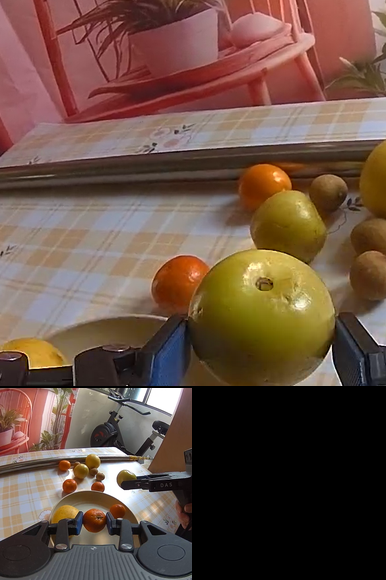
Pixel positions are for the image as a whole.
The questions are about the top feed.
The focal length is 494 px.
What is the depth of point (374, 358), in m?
0.105
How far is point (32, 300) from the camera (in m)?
0.355
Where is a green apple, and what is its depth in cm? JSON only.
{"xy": [262, 319], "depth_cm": 12.9}
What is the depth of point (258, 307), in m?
0.131
